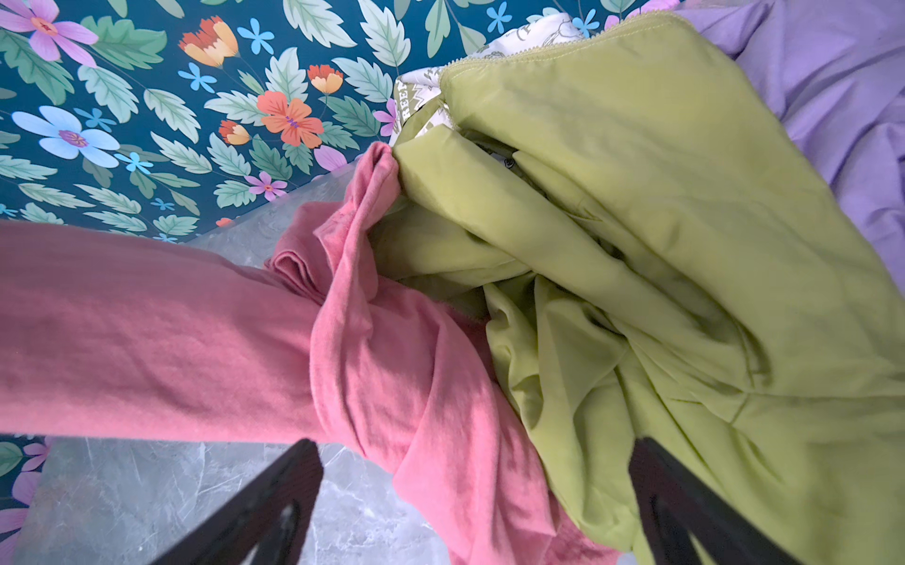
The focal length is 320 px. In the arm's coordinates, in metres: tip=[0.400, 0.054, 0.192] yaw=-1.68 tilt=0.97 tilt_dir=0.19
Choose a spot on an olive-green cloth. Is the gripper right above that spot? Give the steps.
Olive-green cloth: pixel (664, 262)
Spot straight below the gripper: (535, 445)
Error right in the image ≈ 0.078 m
Error up in the image ≈ 0.081 m
Image right, in the arm's axes = (cos(yaw), sin(yaw)) = (cos(-1.68), sin(-1.68)) = (-0.109, -0.994)
Image up, in the arm's axes = (-sin(yaw), cos(yaw)) = (0.994, -0.109)
Move = error right × image right + error up × image up = 0.078 × (-0.109, -0.994) + 0.081 × (0.994, -0.109) = (0.072, -0.086) m
New position = tip + move = (0.400, 0.054) + (0.072, -0.086) = (0.472, -0.032) m
Length of the move = √(0.072² + (-0.086)²) = 0.112 m
Lined up (within 0.02 m)? 0.112 ≥ 0.02, so no
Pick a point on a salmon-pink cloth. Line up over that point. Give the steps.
Salmon-pink cloth: pixel (155, 342)
Spot straight below the gripper: (535, 445)
Error right in the image ≈ -0.140 m
Error up in the image ≈ 0.041 m
Image right, in the arm's axes = (cos(yaw), sin(yaw)) = (cos(-1.68), sin(-1.68)) = (-0.109, -0.994)
Image up, in the arm's axes = (-sin(yaw), cos(yaw)) = (0.994, -0.109)
Move = error right × image right + error up × image up = -0.140 × (-0.109, -0.994) + 0.041 × (0.994, -0.109) = (0.056, 0.135) m
New position = tip + move = (0.400, 0.054) + (0.056, 0.135) = (0.456, 0.189) m
Length of the move = √(0.056² + 0.135²) = 0.146 m
Lined up to begin with (within 0.02 m)? 0.146 ≥ 0.02, so no
